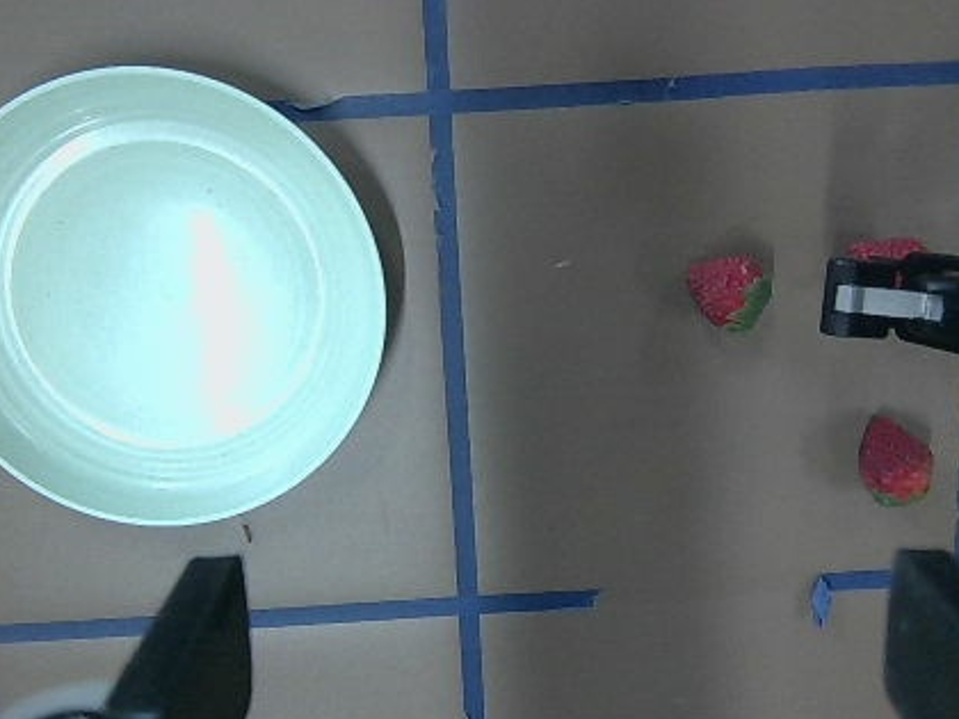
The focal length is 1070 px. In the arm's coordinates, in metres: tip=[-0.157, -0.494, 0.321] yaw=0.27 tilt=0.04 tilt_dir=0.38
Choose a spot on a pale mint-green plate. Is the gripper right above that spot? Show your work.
Pale mint-green plate: at (147, 281)
Where the gripper would land: (502, 265)
Offset right in the picture ≈ -0.156 m
Offset up in the picture ≈ -0.004 m
Picture right, in the arm's axes = (cos(yaw), sin(yaw)) = (cos(0.27), sin(0.27)) = (0.964, 0.267)
Picture up, in the arm's axes = (-sin(yaw), cos(yaw)) = (-0.267, 0.964)
Move = offset right × picture right + offset up × picture up = -0.156 × (0.964, 0.267) + (-0.004) × (-0.267, 0.964) = (-0.149, -0.046) m
Goal = tip + move = (-0.157, -0.494) + (-0.149, -0.046) = (-0.306, -0.540) m
Distance to move = √((-0.149)² + (-0.046)²) = 0.156 m
Lined up (within 0.02 m)? 0.156 ≥ 0.02, so no
